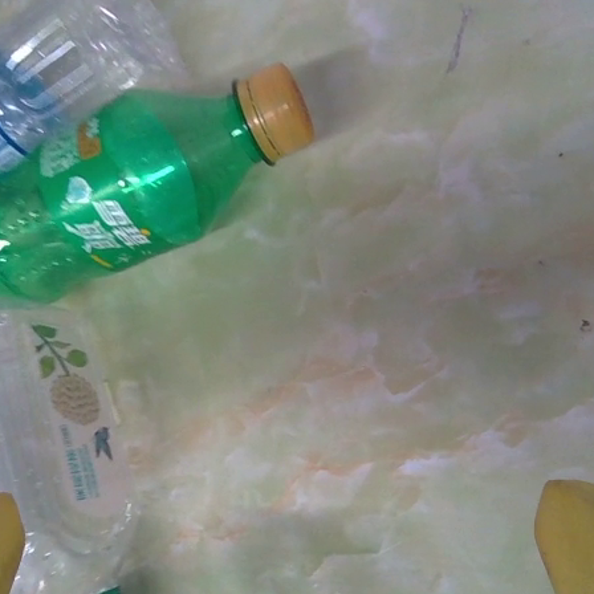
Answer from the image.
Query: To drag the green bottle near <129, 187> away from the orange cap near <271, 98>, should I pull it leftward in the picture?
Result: Yes
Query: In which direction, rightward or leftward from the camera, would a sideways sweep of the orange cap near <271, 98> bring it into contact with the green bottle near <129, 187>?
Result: Leftward
